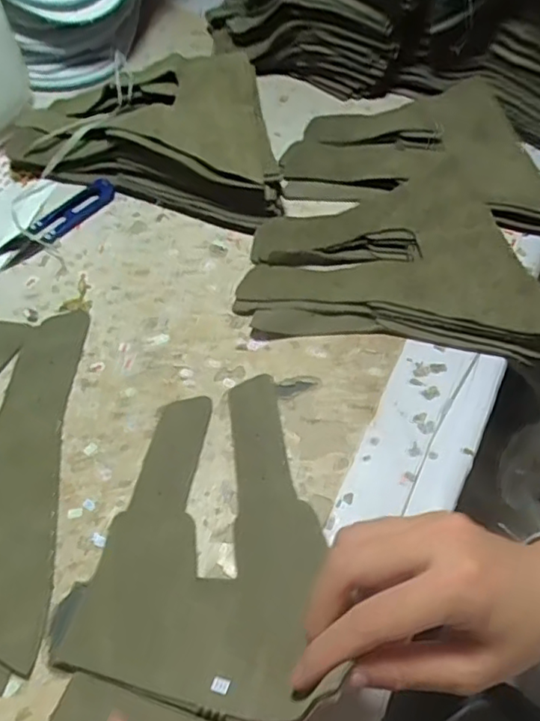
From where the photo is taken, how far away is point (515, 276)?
39.7 cm

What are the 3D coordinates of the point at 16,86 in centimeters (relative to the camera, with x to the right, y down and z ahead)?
(-19.7, -21.1, 49.4)

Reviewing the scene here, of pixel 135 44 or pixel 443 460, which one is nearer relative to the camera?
pixel 443 460

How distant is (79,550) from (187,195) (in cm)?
26.6

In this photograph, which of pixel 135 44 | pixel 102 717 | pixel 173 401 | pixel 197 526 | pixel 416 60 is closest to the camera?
pixel 102 717

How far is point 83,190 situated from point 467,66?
33.3cm

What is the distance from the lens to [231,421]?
354 millimetres

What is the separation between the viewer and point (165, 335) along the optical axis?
1.297 ft

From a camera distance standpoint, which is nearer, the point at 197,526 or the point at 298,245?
the point at 197,526

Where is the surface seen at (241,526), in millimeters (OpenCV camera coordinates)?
(-15, 88, 312)

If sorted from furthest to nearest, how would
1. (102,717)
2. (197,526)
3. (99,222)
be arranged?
(99,222), (197,526), (102,717)

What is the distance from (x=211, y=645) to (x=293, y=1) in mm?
496

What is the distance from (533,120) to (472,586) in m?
0.41

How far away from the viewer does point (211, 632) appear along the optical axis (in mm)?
275

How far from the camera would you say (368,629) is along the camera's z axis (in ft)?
0.72

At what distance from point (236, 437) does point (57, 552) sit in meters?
0.11

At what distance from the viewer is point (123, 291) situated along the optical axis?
41.8 centimetres

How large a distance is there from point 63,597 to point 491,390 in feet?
0.89

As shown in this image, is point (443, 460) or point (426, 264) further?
point (426, 264)

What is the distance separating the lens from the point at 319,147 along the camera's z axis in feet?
1.64

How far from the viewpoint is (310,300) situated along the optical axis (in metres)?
0.40

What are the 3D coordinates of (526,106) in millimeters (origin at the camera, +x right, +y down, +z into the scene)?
(206, -202, 487)

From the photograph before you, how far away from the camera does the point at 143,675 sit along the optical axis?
265 millimetres
